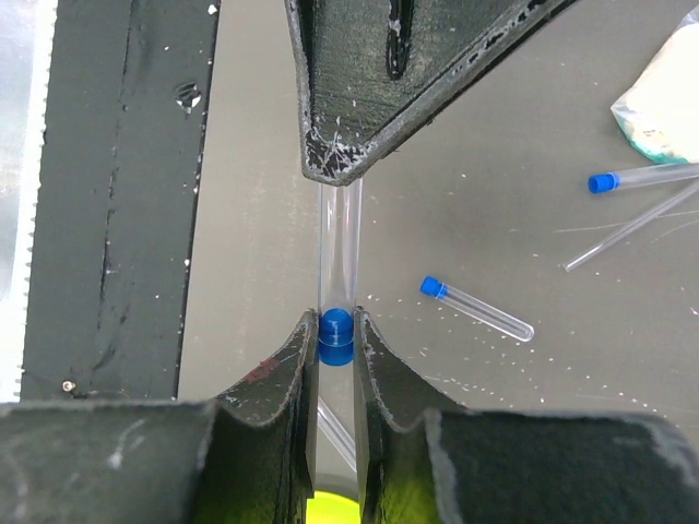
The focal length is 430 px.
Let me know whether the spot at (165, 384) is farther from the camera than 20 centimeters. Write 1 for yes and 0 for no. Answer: 1
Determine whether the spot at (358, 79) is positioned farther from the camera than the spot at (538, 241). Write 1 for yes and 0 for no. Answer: 0
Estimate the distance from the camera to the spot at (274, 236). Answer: 31.3 centimeters
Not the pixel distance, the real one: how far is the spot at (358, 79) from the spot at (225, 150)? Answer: 24.0 centimeters
